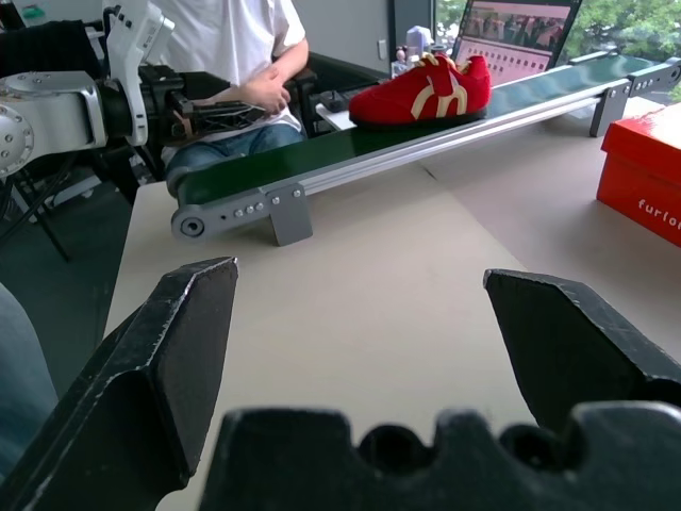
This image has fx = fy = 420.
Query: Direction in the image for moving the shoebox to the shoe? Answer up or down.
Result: Up.
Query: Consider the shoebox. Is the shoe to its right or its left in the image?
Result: Left.
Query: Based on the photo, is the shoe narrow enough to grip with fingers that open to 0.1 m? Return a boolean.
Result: True
